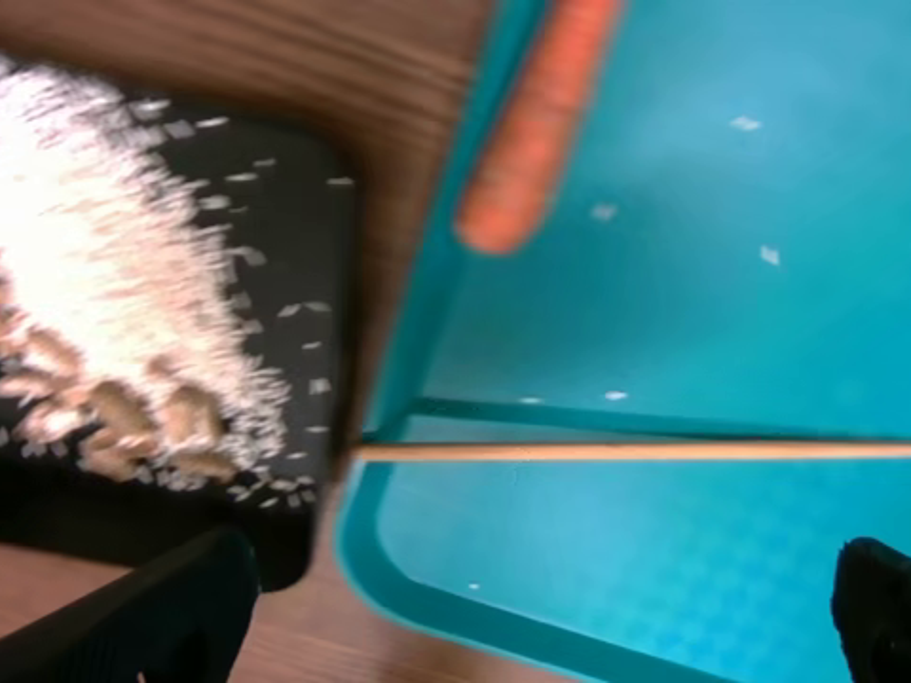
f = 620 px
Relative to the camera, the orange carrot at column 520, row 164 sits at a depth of 7.7in.
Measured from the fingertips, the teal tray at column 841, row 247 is 7.3in away.
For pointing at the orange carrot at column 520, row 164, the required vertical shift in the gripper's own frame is up.
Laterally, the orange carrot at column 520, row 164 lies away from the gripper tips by 0.3in to the left.
